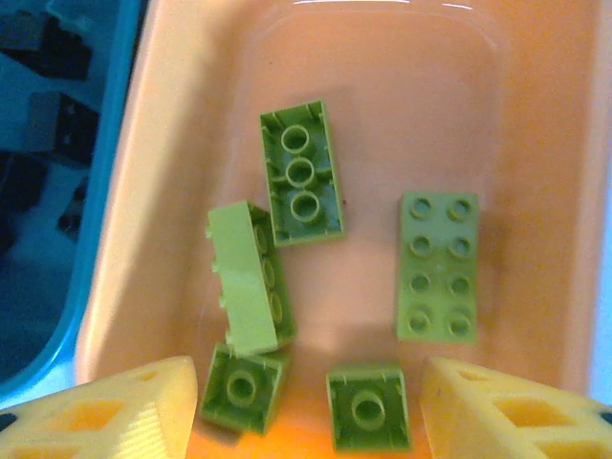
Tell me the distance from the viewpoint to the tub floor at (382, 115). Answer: roughly 18.8 centimeters
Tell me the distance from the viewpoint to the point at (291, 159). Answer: roughly 17.7 centimeters
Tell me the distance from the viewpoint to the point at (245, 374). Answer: roughly 16.3 centimeters
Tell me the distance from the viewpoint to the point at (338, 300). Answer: roughly 18.2 centimeters
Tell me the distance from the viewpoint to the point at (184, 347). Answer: roughly 18.6 centimeters
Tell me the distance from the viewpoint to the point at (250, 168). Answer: roughly 19.7 centimeters
